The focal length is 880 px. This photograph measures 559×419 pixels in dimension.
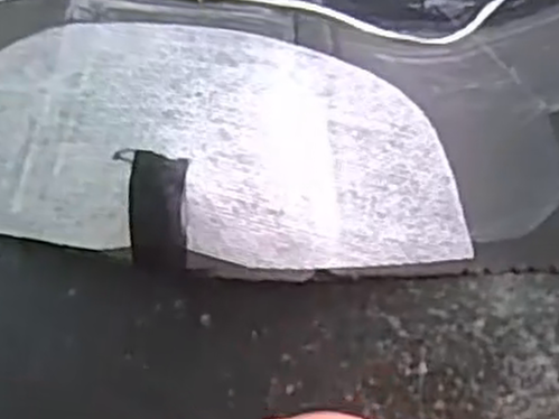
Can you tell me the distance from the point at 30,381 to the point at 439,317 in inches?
4.62

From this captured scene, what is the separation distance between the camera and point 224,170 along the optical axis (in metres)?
0.222

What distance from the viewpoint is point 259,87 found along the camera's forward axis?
230 millimetres

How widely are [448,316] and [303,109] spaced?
70 mm

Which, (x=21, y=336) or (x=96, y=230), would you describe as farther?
(x=21, y=336)

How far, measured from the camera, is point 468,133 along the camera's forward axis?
0.803 feet

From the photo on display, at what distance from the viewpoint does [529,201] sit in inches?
9.42

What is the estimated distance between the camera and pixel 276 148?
229 mm

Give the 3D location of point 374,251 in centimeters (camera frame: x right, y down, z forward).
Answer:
(2.6, 1.1, 23.8)

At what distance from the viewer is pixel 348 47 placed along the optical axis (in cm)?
24.1

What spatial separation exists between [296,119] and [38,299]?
0.091m

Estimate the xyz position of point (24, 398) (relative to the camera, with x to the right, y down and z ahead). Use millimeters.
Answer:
(-73, 54, 252)

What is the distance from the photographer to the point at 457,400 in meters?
0.239

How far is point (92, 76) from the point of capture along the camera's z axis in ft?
0.756

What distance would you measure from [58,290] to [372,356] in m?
0.091

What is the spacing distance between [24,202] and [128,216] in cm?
3.3

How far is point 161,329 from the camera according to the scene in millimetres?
252

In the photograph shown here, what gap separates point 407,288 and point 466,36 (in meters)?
0.072

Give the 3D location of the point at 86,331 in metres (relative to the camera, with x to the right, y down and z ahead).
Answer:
(-0.055, 0.035, 0.254)
